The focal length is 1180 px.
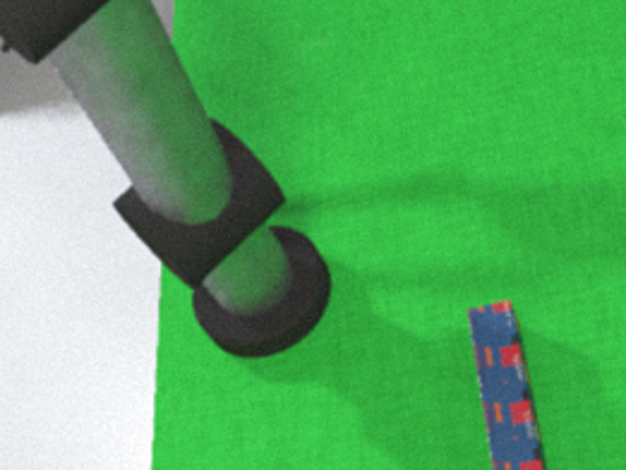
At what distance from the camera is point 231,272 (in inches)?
42.42

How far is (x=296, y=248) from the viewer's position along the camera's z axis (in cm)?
116.7

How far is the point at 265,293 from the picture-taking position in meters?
1.117

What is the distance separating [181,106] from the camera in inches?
34.40

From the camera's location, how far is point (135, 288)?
2222mm

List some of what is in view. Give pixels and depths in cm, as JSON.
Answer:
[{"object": "box", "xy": [512, 416], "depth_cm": 97.4}]

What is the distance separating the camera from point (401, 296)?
1.134 meters

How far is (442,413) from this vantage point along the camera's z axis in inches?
41.22
